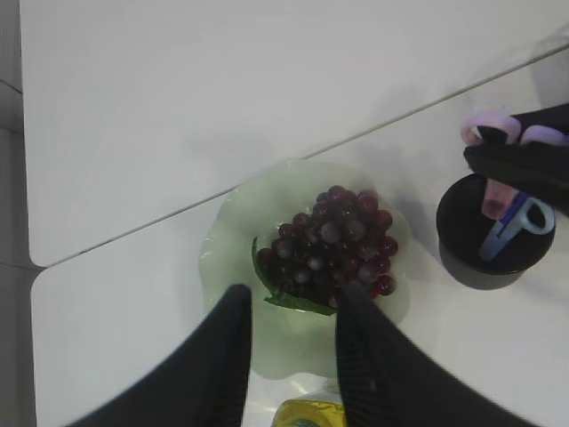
[request] To drag the pink scissors at (499, 196) toward the centre of the photo, which way should it be pulled, left or right?
[reply] left
[request] Which side edge, left or right, would the pen holder at (463, 227) leave the frame through if it took the longest horizontal path out?
[reply] left
[request] If the goal is to get the pen holder at (463, 227) farther from the photo's vertical midline, should I tap its left or right side?
[reply] left
[request] Scanning the image from right to left, would you reach the pink scissors at (499, 196) before or after the gripper?
[reply] before
